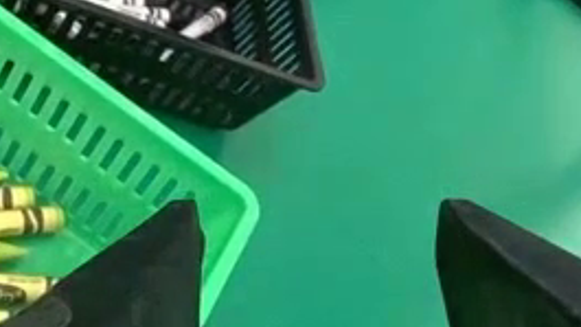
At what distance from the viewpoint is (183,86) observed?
28.7 centimetres

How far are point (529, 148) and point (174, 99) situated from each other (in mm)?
273

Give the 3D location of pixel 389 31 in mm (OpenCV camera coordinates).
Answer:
(63, -86, 460)

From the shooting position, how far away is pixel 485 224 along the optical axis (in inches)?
3.82

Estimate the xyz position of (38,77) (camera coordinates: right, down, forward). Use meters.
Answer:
(-0.080, -0.027, 0.219)

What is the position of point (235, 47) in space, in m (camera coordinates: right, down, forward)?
(-0.027, -0.058, 0.347)

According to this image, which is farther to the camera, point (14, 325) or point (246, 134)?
point (246, 134)

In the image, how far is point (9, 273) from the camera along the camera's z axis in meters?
0.226

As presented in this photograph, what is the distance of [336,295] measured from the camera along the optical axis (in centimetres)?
30.4

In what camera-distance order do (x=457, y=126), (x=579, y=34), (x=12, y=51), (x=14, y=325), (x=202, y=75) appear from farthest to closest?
(x=579, y=34) > (x=457, y=126) > (x=202, y=75) > (x=12, y=51) > (x=14, y=325)

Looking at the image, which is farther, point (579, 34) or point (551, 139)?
point (579, 34)

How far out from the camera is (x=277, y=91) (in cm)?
29.2

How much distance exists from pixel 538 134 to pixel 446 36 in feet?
0.302

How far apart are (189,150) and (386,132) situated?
190 millimetres

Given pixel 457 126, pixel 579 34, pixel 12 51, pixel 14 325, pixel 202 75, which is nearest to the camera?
pixel 14 325

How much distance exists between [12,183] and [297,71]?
12.4 centimetres

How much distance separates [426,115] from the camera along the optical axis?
0.426 m

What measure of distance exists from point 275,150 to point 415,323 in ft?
0.325

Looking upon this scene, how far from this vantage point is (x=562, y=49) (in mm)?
615

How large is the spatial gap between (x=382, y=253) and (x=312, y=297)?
0.053 meters

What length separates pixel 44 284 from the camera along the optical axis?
0.730ft

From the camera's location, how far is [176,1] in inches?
13.64
